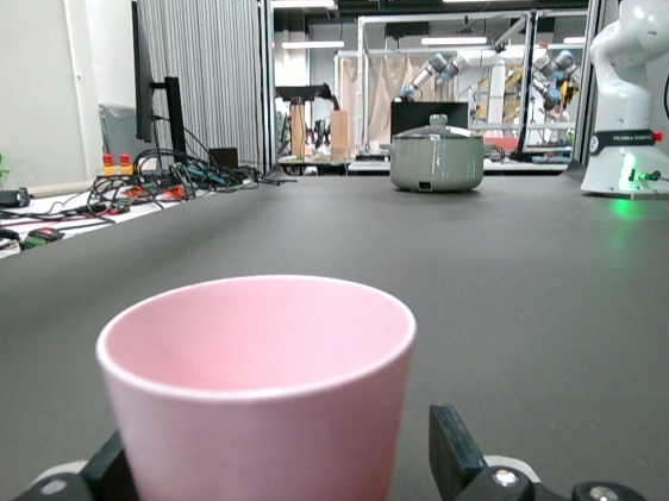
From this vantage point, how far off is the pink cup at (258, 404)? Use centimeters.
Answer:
7.7cm.
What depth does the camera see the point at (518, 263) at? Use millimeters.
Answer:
481mm.
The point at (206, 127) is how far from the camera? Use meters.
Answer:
2.986m.
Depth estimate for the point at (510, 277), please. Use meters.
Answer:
0.432m.
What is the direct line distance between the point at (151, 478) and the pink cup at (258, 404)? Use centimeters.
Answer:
3.5cm.
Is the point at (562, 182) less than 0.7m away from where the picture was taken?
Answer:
No.
